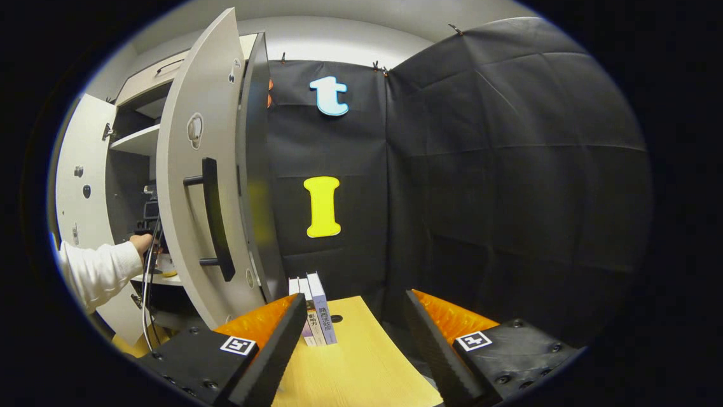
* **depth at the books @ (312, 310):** 50.9 centimetres.
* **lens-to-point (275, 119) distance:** 85.7 centimetres.
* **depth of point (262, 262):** 41.3 centimetres.
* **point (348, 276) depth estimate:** 109.7 centimetres.
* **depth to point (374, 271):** 116.0 centimetres.
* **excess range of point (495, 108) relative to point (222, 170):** 23.6 centimetres.
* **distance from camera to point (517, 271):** 49.3 centimetres.
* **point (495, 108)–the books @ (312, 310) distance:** 93.9 centimetres.
